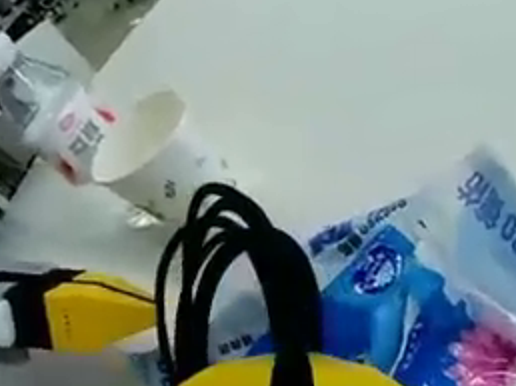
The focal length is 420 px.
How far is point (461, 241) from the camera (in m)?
0.18
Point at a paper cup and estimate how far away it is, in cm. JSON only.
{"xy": [153, 159], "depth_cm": 21.1}
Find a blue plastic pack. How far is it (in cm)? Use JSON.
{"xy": [455, 289], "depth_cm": 13.7}
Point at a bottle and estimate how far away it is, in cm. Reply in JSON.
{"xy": [55, 115], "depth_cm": 24.0}
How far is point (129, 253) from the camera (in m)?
0.30
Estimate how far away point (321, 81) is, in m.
0.32
